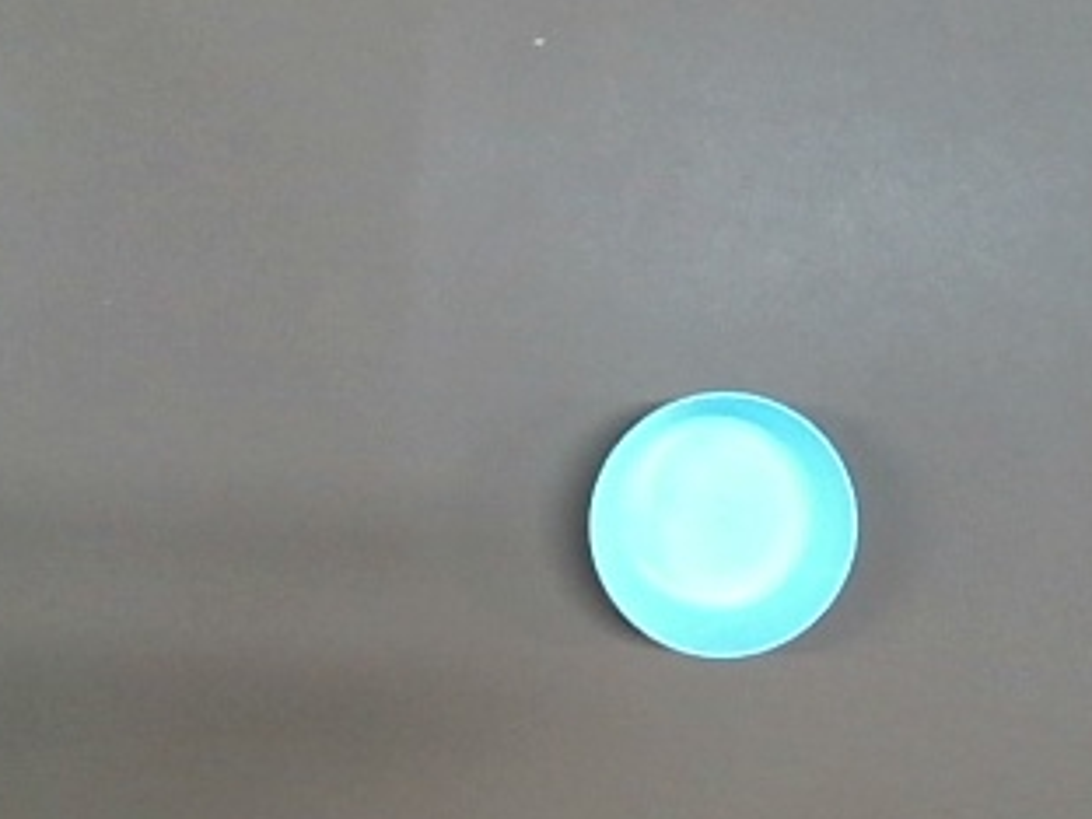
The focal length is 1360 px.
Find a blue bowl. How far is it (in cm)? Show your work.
Location: (722, 516)
Edge pixels: (589, 525), (855, 525)
Apparent span = 855 - 589 = 266 px
Physical span ≈ 12.2 cm
Depth = focal length · physical span / apparent span = 1360 · 12.2 / 266 = 62.4 cm
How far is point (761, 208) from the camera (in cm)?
64.2
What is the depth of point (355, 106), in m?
0.638
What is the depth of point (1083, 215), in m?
0.642
